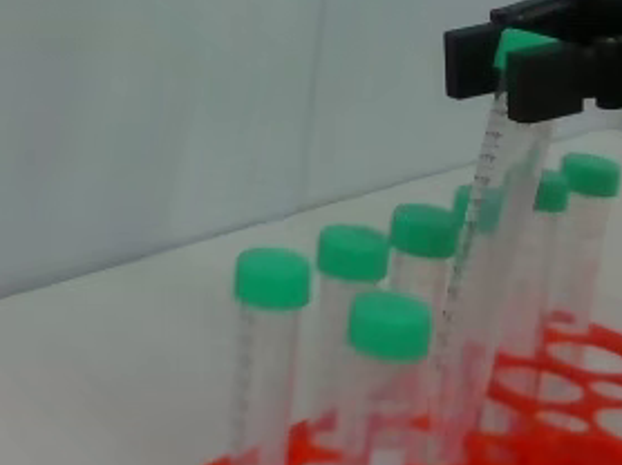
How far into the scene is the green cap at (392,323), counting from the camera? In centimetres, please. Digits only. 34.4
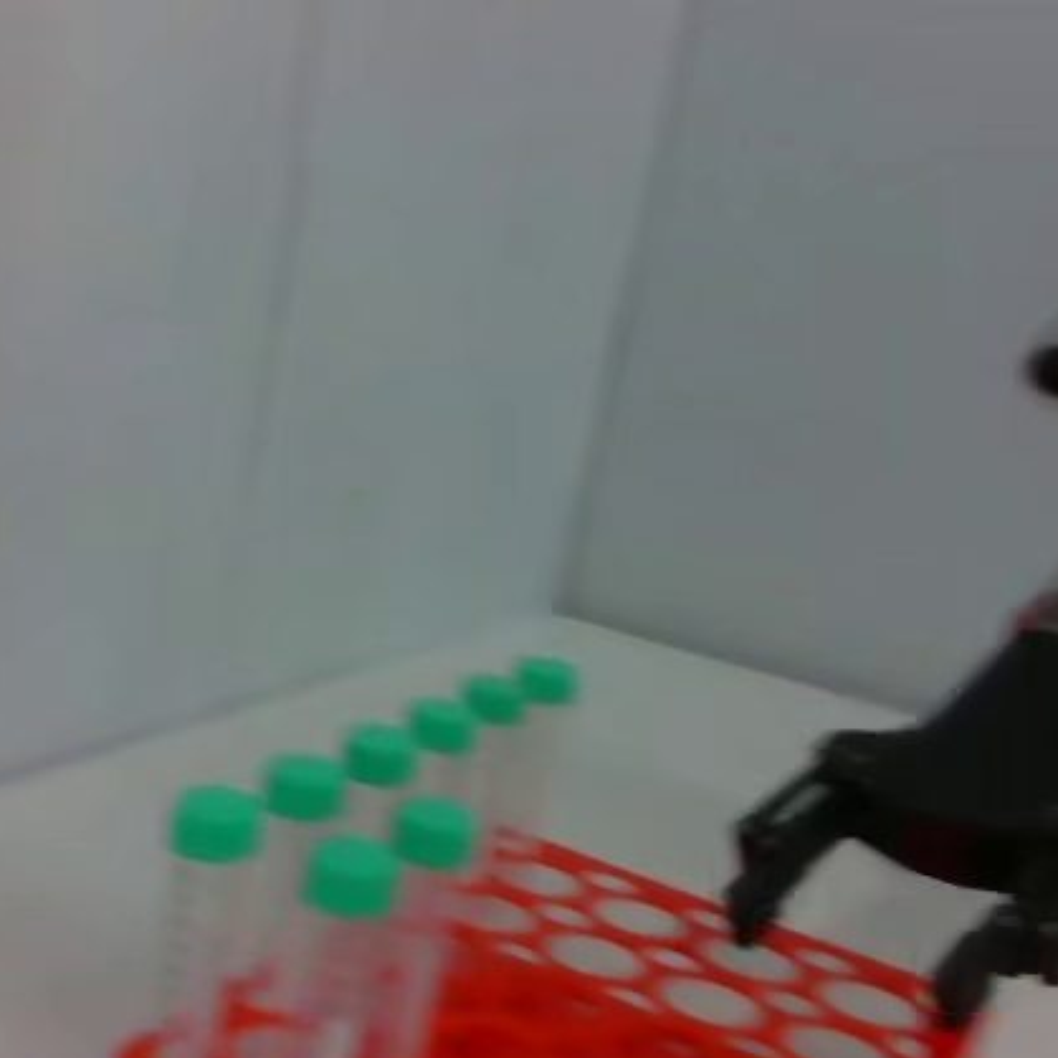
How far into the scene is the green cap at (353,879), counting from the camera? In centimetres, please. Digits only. 33.4
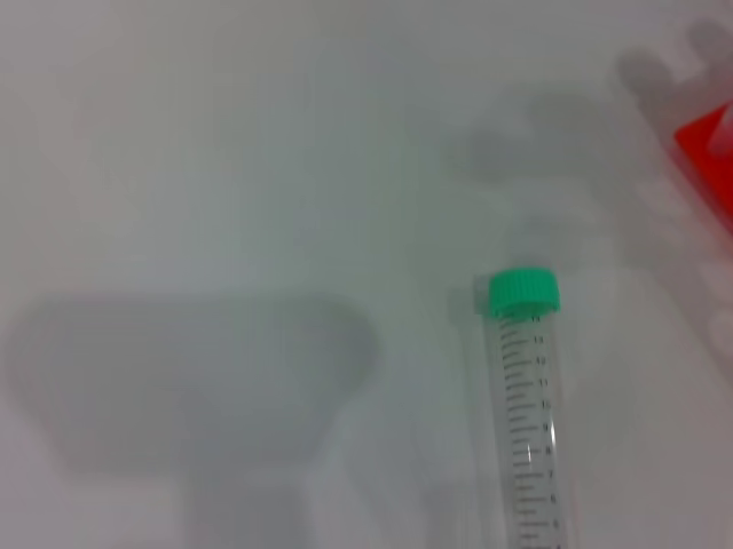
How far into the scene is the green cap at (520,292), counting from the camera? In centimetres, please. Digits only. 21.0
